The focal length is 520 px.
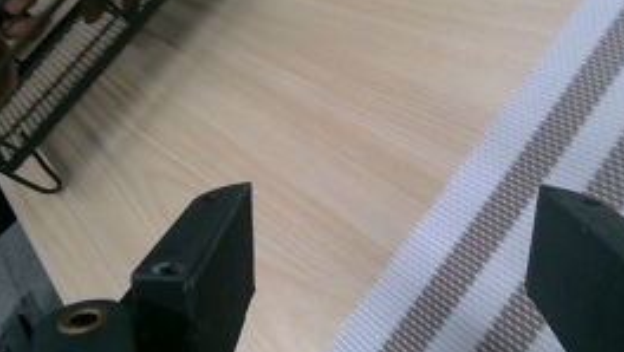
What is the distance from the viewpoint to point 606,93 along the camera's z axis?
15.3 cm

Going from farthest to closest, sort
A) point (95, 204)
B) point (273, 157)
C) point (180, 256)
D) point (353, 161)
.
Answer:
1. point (95, 204)
2. point (273, 157)
3. point (353, 161)
4. point (180, 256)

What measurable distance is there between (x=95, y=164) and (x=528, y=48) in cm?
22.6

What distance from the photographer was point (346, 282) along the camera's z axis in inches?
6.64

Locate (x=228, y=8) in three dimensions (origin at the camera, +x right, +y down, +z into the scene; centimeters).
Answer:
(-4.7, -9.5, 29.4)

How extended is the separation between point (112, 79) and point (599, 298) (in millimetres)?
311

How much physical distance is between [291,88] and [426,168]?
3.25 inches

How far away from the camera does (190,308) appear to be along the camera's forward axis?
0.227ft

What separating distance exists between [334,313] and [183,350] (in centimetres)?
10.0

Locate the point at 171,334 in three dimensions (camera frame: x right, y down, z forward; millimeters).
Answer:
(-19, 21, 70)

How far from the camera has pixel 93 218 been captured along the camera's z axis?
0.262 meters

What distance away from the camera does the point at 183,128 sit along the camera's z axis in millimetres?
260

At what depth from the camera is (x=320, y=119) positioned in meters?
0.212

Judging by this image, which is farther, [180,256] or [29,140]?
[29,140]

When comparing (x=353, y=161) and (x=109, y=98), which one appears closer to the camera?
(x=353, y=161)

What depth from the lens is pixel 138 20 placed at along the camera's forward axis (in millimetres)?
270

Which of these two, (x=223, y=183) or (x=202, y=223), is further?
(x=223, y=183)

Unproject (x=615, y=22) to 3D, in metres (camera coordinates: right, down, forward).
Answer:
(0.099, -0.050, 0.162)

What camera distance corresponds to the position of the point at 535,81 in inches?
6.59

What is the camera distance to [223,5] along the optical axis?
11.73 inches

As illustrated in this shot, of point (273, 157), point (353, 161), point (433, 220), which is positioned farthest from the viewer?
point (273, 157)

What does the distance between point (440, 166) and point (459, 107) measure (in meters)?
0.024

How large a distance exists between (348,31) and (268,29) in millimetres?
51
